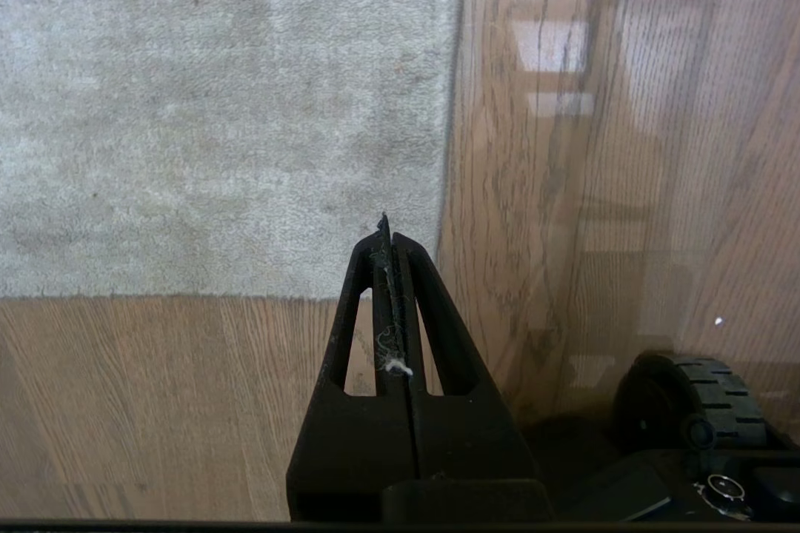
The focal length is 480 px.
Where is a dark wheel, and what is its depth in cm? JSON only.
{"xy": [681, 389], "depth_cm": 44.9}
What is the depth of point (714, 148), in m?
0.441
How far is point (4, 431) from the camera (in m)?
0.626
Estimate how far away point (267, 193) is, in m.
0.453
